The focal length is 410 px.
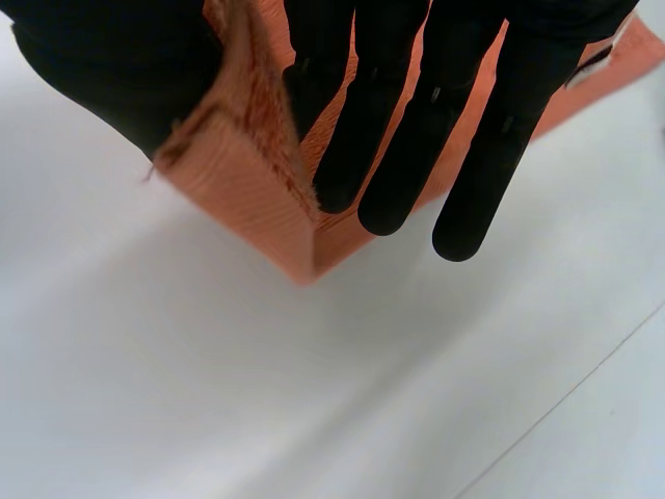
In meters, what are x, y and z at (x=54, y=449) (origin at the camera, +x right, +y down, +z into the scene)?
(-0.132, 0.098, 0.195)

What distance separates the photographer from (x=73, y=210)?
0.644 feet

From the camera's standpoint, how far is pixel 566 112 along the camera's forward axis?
232 mm

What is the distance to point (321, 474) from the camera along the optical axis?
211mm

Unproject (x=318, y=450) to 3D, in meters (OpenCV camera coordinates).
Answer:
(-0.005, 0.106, 0.211)

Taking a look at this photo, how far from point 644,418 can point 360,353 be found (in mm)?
175

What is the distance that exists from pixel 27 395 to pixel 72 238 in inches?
3.06

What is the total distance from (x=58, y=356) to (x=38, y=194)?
78mm

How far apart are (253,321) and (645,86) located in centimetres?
27.6

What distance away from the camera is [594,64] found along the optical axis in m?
0.236

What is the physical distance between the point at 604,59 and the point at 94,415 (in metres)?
0.338

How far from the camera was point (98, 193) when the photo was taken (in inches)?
7.79

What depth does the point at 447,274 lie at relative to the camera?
221 mm

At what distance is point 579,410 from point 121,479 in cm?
24.8

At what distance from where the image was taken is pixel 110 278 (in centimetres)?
19.8

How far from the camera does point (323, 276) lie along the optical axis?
0.213 m

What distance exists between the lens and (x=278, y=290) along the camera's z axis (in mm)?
209

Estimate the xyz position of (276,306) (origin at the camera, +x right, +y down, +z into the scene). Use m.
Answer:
(-0.026, 0.031, 0.209)
